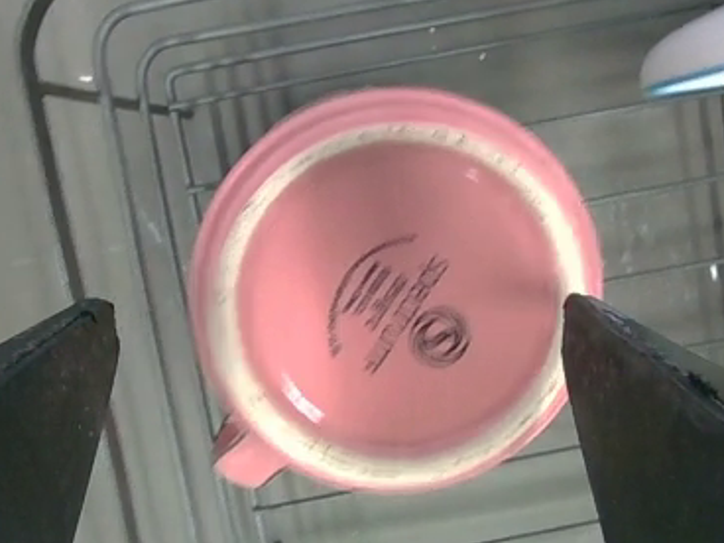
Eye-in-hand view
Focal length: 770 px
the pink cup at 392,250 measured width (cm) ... 8
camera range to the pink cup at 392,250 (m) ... 0.15
